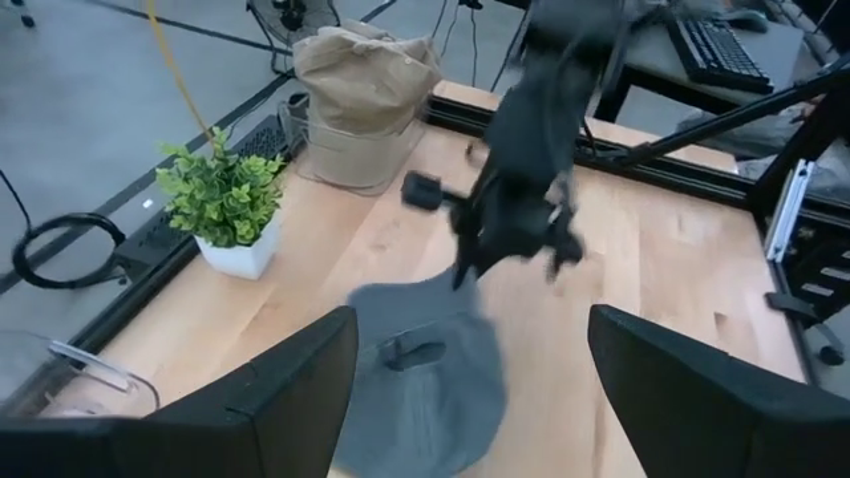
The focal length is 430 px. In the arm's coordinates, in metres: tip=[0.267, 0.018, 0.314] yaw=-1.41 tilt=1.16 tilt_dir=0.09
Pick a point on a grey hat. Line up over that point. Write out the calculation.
Grey hat: at (426, 406)
Spot straight below the gripper: below the image
Gap right in the image ≈ 0.028 m
Gap up in the image ≈ 0.113 m
Image right, in the arm's axes = (cos(yaw), sin(yaw)) = (cos(-1.41), sin(-1.41)) = (0.160, -0.987)
Image up, in the arm's axes = (-sin(yaw), cos(yaw)) = (0.987, 0.160)
Move = gap right × image right + gap up × image up = 0.028 × (0.160, -0.987) + 0.113 × (0.987, 0.160) = (0.116, -0.010) m
New position = tip + move = (0.267, 0.018) + (0.116, -0.010) = (0.383, 0.008) m
Distance to move = √(0.116² + (-0.010)²) = 0.116 m
Lined up before the move (within 0.02 m)? 0.116 ≥ 0.02, so no
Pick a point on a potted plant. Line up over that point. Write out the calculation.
Potted plant: at (222, 187)
Spot straight below the gripper: below the image
Gap right in the image ≈ -0.186 m
Gap up in the image ≈ 0.270 m
Image right, in the arm's axes = (cos(yaw), sin(yaw)) = (cos(-1.41), sin(-1.41)) = (0.160, -0.987)
Image up, in the arm's axes = (-sin(yaw), cos(yaw)) = (0.987, 0.160)
Move = gap right × image right + gap up × image up = -0.186 × (0.160, -0.987) + 0.270 × (0.987, 0.160) = (0.237, 0.227) m
New position = tip + move = (0.267, 0.018) + (0.237, 0.227) = (0.504, 0.245) m
Distance to move = √(0.237² + 0.227²) = 0.328 m
Lined up before the move (within 0.02 m)? 0.328 ≥ 0.02, so no
